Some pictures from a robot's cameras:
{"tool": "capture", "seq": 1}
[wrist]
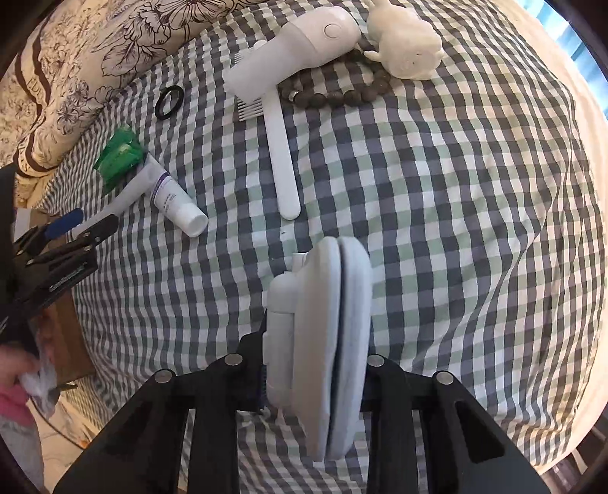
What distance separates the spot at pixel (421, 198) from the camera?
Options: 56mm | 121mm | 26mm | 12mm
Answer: 121mm
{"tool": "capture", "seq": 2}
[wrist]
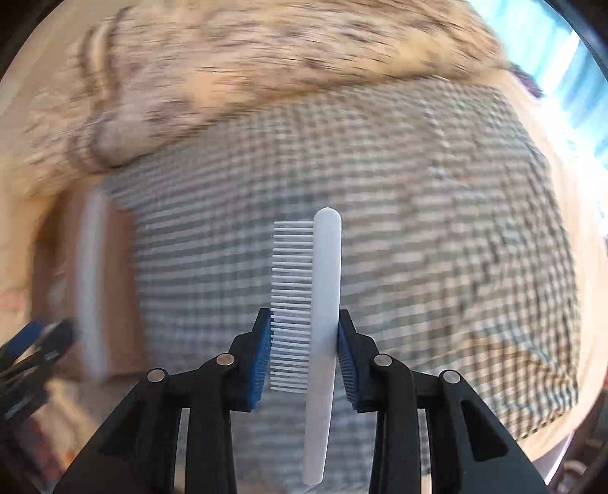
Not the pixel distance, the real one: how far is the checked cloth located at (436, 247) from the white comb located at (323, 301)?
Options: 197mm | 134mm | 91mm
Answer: 197mm
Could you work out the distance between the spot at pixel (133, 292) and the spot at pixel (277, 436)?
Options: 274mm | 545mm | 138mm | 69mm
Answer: 274mm
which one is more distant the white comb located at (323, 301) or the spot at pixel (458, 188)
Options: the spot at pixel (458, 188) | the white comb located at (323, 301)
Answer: the spot at pixel (458, 188)
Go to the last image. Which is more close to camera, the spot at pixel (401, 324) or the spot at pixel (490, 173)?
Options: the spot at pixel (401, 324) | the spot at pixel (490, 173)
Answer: the spot at pixel (401, 324)
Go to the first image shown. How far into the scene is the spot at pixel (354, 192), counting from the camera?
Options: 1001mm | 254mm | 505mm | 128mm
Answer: 128mm
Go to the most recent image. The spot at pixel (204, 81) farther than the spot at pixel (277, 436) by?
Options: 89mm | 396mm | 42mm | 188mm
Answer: 89mm
